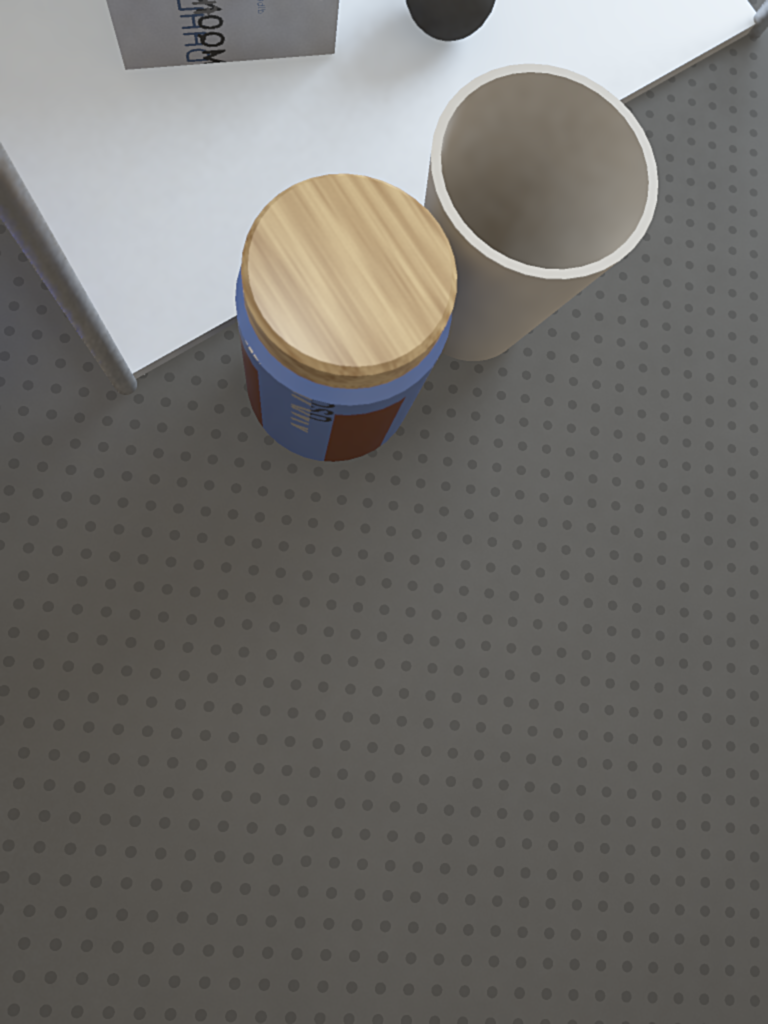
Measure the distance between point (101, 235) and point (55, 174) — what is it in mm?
31

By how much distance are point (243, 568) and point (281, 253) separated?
127mm

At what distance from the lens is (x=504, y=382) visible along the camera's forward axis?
0.314m

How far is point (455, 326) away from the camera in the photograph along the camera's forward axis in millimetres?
279

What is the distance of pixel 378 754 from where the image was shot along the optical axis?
0.282 metres

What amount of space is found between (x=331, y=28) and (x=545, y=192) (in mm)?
120

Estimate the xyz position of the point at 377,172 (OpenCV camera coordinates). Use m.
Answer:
(-0.003, -0.144, 0.315)

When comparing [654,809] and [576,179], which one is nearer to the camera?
[576,179]

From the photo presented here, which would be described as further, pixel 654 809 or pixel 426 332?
pixel 654 809

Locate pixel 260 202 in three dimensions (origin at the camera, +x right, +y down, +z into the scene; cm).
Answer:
(-5.1, -12.8, 30.6)

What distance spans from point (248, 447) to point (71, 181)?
12.8 centimetres

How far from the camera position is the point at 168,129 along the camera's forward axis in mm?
306

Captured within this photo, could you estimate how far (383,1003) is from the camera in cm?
26.8

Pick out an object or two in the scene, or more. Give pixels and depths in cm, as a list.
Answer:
- jar (341, 312): 20.4 cm

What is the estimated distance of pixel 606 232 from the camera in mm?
251

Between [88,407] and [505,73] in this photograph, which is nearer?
[505,73]

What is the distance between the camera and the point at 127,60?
11.89 inches

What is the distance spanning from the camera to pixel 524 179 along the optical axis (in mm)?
273
